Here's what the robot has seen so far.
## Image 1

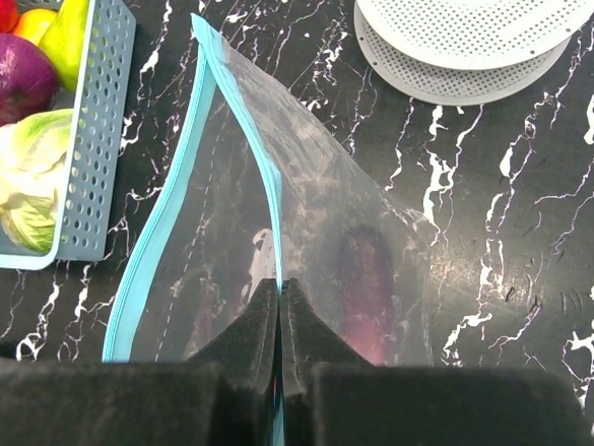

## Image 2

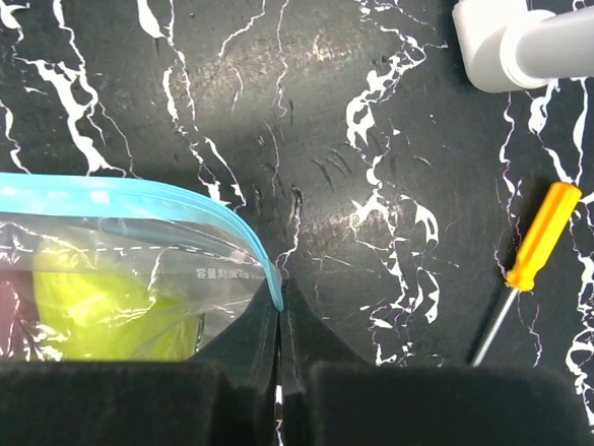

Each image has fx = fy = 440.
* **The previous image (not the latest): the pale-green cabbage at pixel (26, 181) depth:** 37.5 centimetres
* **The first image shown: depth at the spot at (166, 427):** 3.1 centimetres
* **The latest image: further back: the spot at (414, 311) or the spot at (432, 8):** the spot at (414, 311)
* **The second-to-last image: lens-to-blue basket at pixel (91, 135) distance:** 40.3 centimetres
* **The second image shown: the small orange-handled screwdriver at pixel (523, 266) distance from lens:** 26.9 centimetres
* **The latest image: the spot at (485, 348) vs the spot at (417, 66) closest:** the spot at (417, 66)
